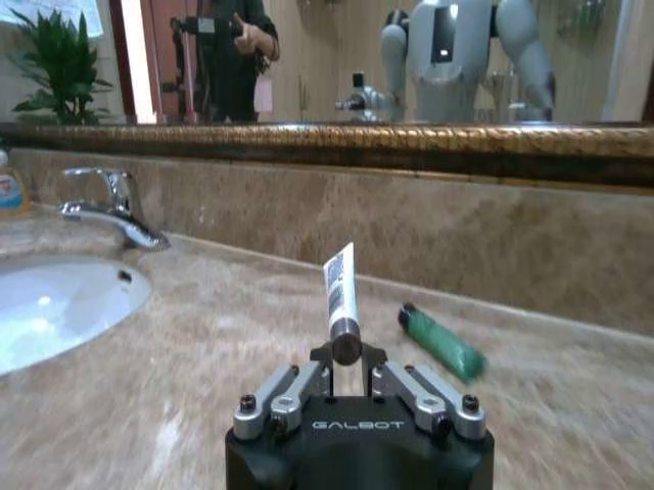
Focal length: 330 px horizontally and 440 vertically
Question: Can you tell if the surface at (108, 240) is closer to the camera than the surface at (622, 346)? (yes/no)
Answer: no

Question: Where along the depth axis is the surface at (592, 179), counting from the camera, in centimeters? Roughly is fine. Leave out the unit.
Answer: 37

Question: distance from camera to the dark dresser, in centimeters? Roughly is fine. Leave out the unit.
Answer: not in the image

Question: At which pixel can you see the green tube, and how far away, in centimeters?
Answer: (441, 342), 35 cm

